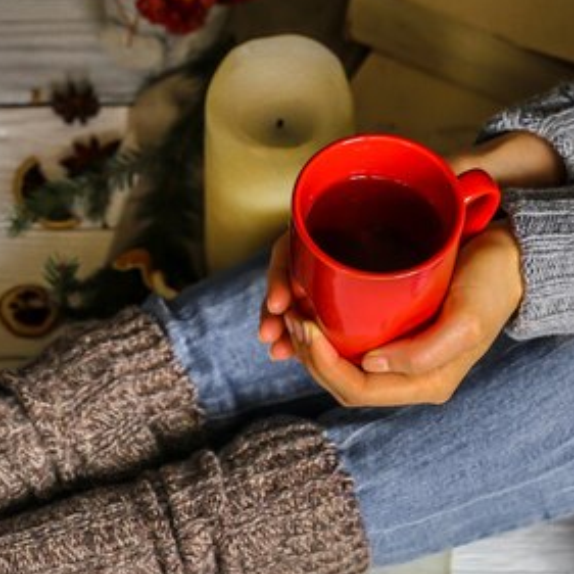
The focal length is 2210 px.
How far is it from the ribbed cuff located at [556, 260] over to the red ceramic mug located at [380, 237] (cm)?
Estimated: 11.9 centimeters.
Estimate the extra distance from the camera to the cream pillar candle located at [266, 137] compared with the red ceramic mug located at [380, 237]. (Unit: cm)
By about 20.9 centimeters.
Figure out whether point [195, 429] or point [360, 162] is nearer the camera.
Point [360, 162] is the nearer one.
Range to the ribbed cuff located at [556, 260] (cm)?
I'd say 106.0 centimeters.
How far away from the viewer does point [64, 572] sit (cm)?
Maybe 112.2 centimeters.
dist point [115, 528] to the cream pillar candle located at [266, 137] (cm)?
Estimated: 22.9 centimeters.
